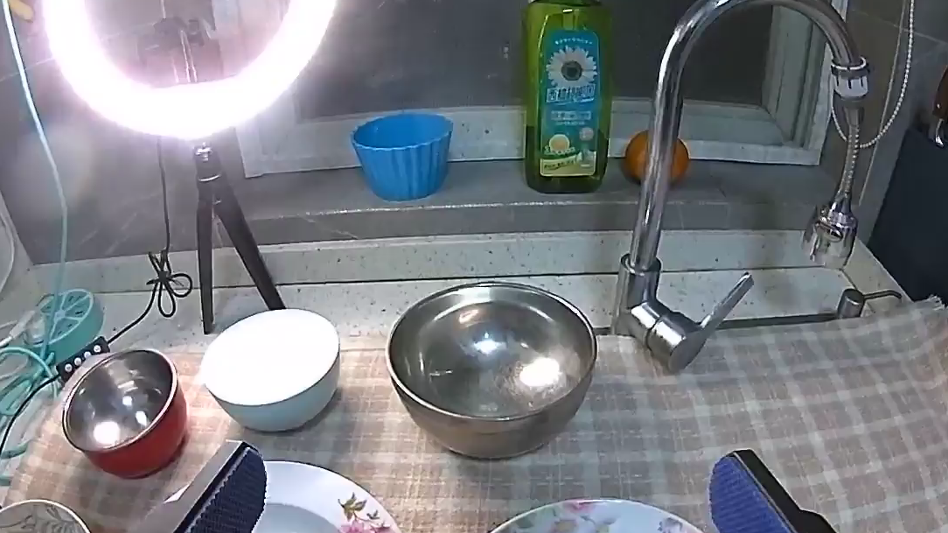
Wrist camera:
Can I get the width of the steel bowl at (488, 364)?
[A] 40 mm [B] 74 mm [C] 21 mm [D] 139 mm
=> [D] 139 mm
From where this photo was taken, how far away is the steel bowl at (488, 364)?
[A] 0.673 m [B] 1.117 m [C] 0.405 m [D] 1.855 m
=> [C] 0.405 m
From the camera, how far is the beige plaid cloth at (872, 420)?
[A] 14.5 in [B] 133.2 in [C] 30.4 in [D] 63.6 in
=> [A] 14.5 in
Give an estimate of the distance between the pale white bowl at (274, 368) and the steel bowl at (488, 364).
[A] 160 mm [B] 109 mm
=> [A] 160 mm
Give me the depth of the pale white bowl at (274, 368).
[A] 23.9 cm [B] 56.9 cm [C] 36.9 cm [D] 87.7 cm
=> [C] 36.9 cm
